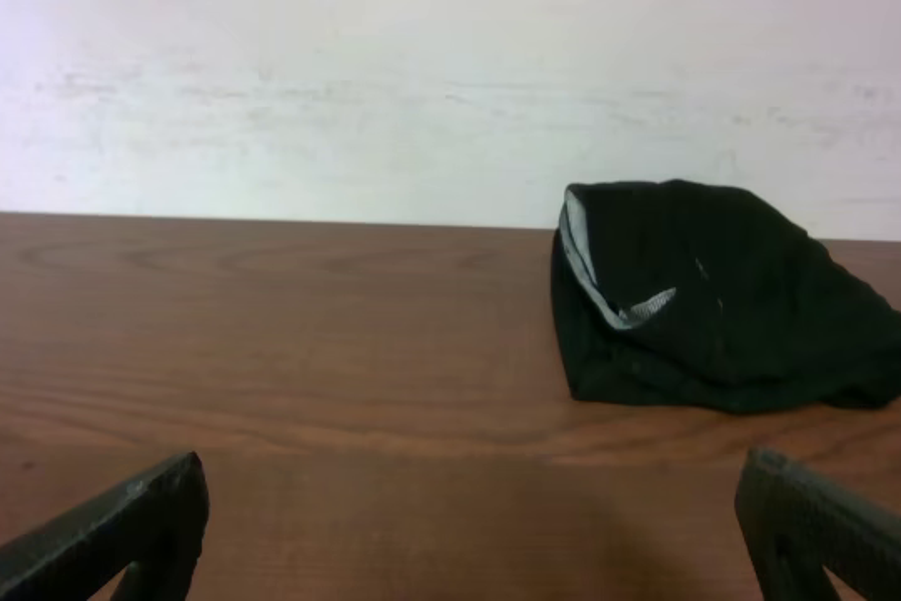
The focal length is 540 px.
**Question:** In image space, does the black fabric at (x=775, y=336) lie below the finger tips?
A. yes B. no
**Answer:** B. no

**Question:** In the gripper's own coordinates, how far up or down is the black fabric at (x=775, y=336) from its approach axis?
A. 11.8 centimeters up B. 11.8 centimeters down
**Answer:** B. 11.8 centimeters down

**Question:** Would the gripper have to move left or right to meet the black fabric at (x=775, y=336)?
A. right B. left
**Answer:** A. right

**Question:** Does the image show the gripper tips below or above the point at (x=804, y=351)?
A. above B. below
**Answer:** B. below

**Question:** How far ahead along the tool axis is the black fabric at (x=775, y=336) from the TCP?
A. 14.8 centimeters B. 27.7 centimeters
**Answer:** B. 27.7 centimeters

